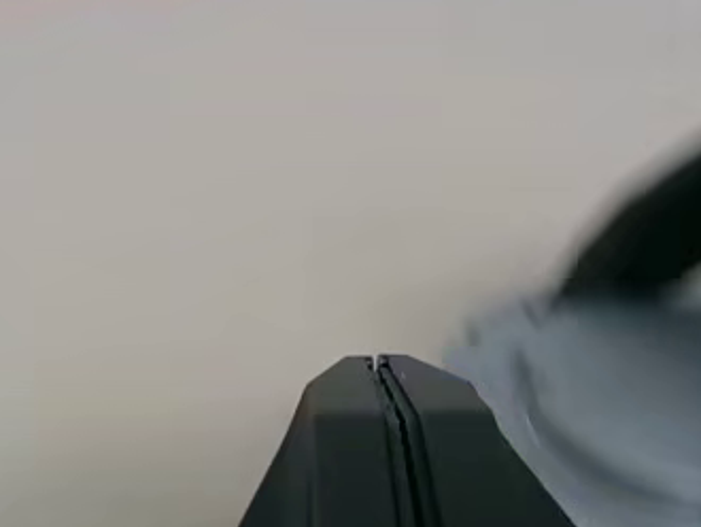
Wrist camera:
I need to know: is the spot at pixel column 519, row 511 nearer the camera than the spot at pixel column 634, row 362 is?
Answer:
yep
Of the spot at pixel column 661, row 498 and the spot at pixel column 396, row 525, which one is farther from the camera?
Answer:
the spot at pixel column 661, row 498
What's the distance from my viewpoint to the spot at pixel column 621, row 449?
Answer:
~14.3 cm
